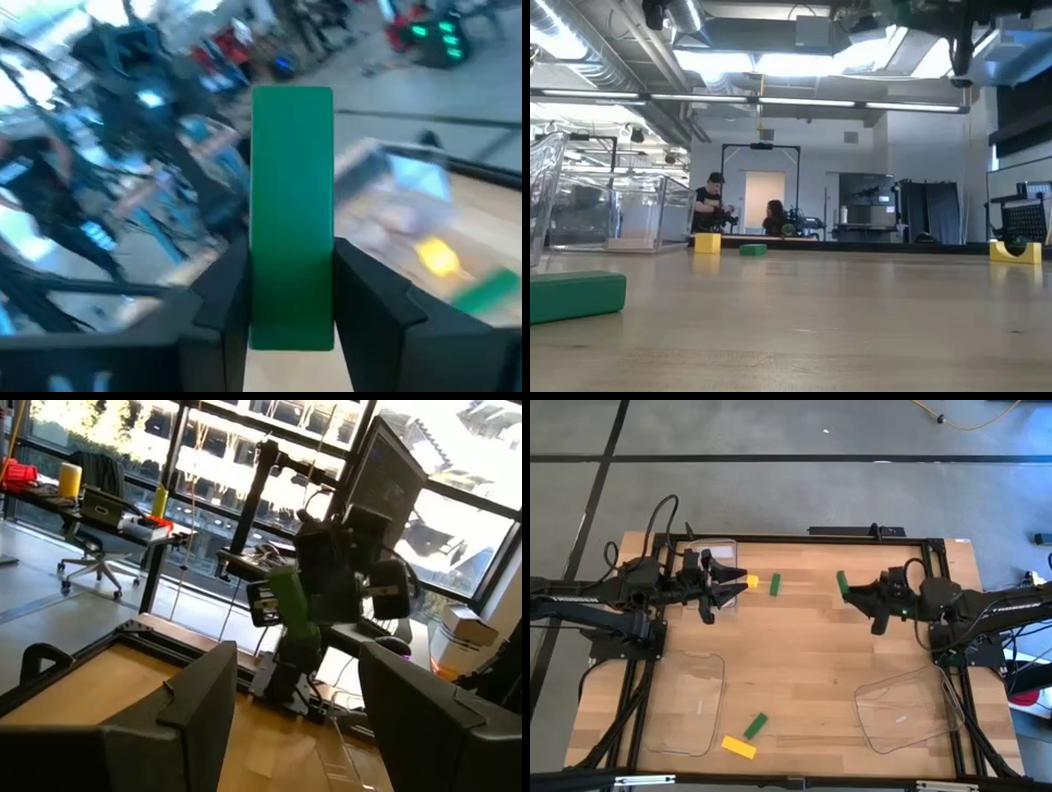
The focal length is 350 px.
(1) How far is the green block at pixel (291, 186) to the spot at (477, 180)? Give it in m. Just the number.
Solution: 0.56
(2) need distance the spot at (273, 46) to the spot at (496, 95)
Give it in m. Just the number.
Solution: 3.56
(3) Tell which is farther away: the spot at (273, 46) or the spot at (271, 315).
Solution: spot at (273, 46)
(4) the camera and the spot at (294, 73) less than 8 m apart?
Solution: Yep.
(5) Can you tell me which is farther away, the green block at pixel (291, 186) or the spot at (219, 162)?
Solution: spot at (219, 162)
(6) Would you say the spot at (222, 24) or the spot at (496, 95) is farther from the camera?
Solution: spot at (222, 24)
(7) How far away from the viewer does the spot at (477, 180) sit? Give it in m. Just the number.
Solution: 0.54
